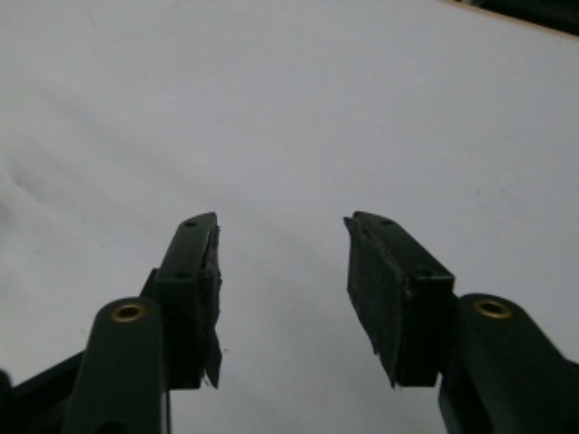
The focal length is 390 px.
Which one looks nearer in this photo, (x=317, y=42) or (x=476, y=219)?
(x=476, y=219)

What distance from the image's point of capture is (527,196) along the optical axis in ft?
0.713

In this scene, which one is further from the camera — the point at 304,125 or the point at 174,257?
the point at 304,125

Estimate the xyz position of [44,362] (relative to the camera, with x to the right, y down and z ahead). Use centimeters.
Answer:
(-10.9, 6.5, 16.3)

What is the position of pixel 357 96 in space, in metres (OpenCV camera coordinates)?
(0.043, -0.078, 0.260)

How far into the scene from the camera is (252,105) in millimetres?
254

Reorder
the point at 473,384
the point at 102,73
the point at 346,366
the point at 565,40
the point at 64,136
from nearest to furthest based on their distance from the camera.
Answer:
the point at 473,384
the point at 346,366
the point at 64,136
the point at 102,73
the point at 565,40

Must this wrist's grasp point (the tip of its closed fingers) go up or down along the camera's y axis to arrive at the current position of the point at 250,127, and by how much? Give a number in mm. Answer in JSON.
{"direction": "up", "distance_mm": 64}

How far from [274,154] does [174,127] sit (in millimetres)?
67

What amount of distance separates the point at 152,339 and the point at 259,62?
25.4 centimetres

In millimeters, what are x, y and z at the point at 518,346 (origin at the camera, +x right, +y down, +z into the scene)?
(35, 20, 64)

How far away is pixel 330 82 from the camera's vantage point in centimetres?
26.8

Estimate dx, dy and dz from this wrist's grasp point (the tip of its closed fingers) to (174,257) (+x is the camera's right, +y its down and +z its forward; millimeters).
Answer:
(-22, 0, -33)

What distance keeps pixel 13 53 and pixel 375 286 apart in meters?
0.336

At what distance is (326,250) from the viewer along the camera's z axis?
0.645ft

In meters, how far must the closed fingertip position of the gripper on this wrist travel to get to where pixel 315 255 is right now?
0.084

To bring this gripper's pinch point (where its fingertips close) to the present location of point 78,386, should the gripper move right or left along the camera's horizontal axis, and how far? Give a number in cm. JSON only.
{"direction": "left", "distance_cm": 2.7}

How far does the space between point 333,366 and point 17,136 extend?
236mm

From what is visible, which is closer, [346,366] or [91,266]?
[346,366]

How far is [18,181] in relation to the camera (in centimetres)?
21.7

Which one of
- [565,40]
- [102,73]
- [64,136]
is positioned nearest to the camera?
[64,136]

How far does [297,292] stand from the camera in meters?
0.184

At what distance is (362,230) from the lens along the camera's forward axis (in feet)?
0.306

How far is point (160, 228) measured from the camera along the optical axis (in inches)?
7.95

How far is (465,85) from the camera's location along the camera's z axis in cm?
26.7

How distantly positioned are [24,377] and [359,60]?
0.272 m

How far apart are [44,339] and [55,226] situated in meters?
0.062
